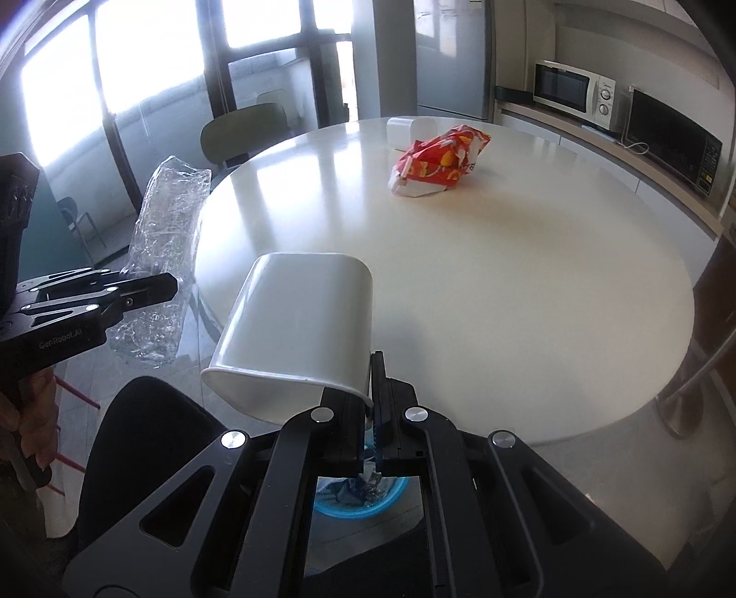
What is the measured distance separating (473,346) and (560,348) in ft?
0.206

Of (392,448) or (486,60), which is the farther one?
(486,60)

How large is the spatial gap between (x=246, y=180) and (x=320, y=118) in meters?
1.918

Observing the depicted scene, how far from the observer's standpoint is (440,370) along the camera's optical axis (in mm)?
151

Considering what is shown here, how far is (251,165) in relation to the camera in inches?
17.81

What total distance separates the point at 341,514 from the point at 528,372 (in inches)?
22.06

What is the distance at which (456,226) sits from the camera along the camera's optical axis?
0.849 ft

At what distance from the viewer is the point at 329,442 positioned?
7.1cm

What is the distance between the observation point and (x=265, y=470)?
6.2 cm

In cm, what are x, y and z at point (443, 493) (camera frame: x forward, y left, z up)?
(4.8, -1.6, -4.3)

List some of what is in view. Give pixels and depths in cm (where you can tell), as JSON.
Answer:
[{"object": "white plastic cup", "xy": [298, 326], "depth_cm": 9.9}, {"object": "blue trash basket", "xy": [358, 498]}]

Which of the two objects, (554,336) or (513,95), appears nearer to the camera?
(554,336)

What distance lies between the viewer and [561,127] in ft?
2.776

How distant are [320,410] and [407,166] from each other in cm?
26.8

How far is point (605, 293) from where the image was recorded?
0.605 ft

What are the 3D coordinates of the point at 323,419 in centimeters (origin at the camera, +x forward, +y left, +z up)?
(7.5, 1.3, -3.7)

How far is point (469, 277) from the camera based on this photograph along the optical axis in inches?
8.11

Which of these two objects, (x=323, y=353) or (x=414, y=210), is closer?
(x=323, y=353)
